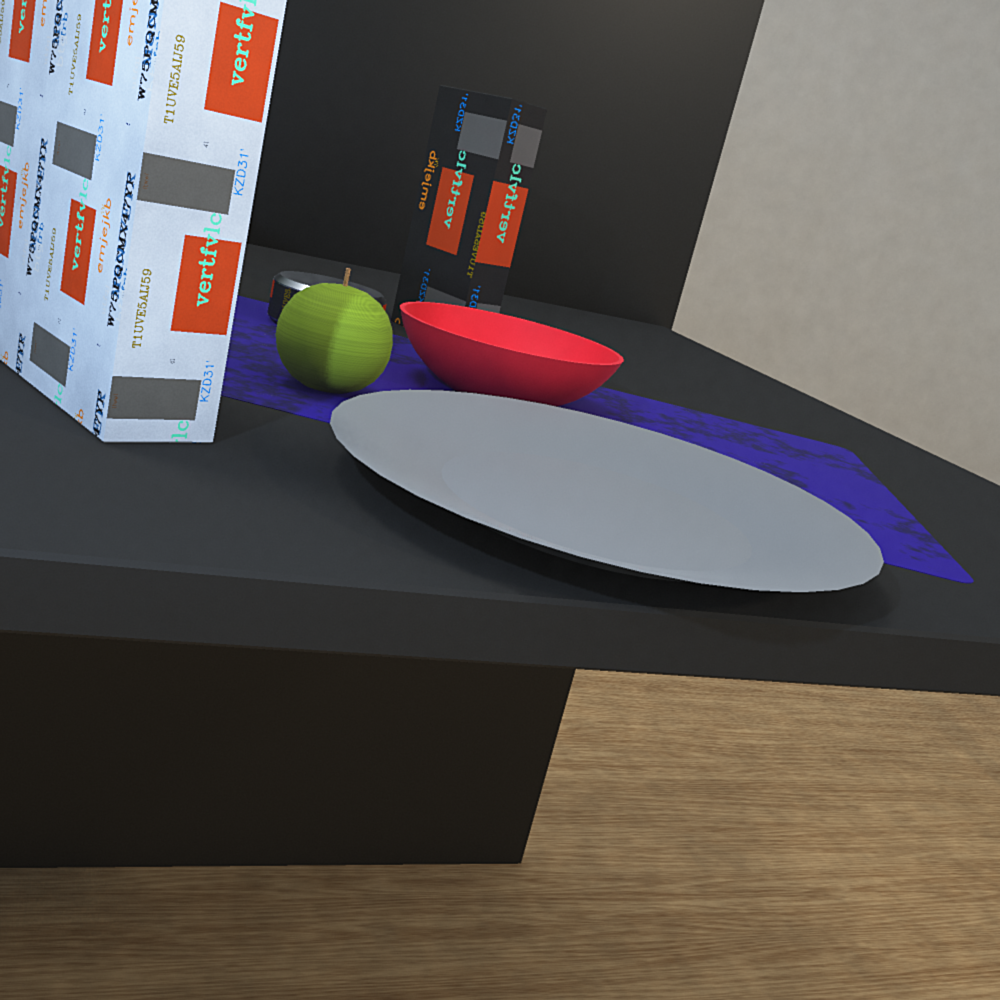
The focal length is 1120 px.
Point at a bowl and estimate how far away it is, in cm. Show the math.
Location: (502, 364)
Opposite edges: (409, 338), (608, 378)
Apparent size = √((608 − 409)² + (378 − 338)²) = 203 px
True size ≈ 13.1 cm
Depth = focal length × true size ÷ apparent size = 1120 × 13.1 ÷ 203 = 72.3 cm
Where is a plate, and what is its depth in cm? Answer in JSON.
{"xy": [606, 492], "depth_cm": 57.4}
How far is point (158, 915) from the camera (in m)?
1.387
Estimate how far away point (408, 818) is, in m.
1.573
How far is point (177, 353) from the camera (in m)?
0.480
